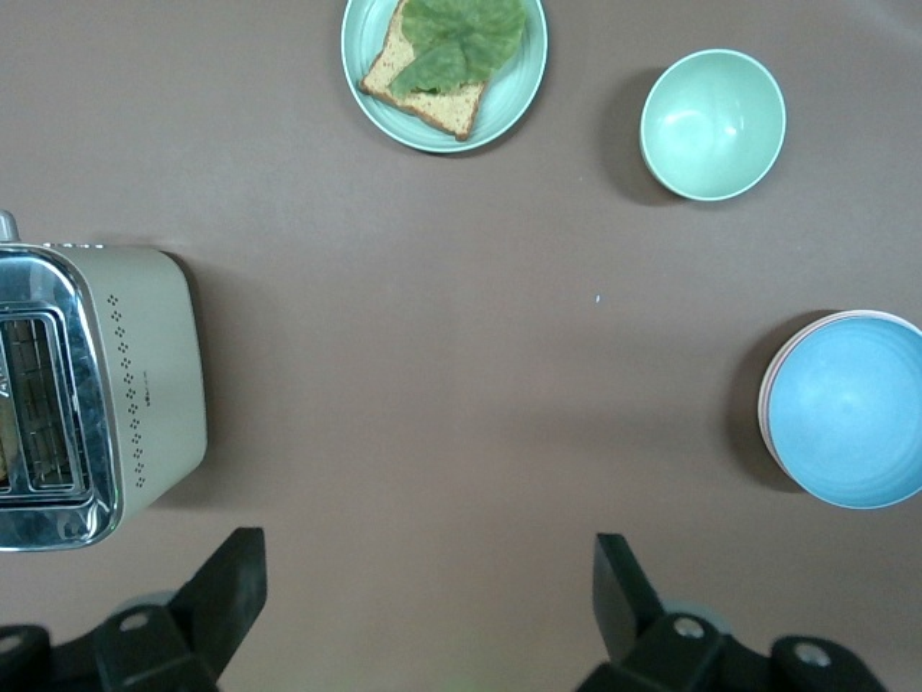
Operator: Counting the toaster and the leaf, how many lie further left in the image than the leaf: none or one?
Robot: one
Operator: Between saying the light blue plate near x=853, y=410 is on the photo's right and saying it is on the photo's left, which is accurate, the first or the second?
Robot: the first
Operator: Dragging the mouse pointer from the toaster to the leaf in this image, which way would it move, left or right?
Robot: right
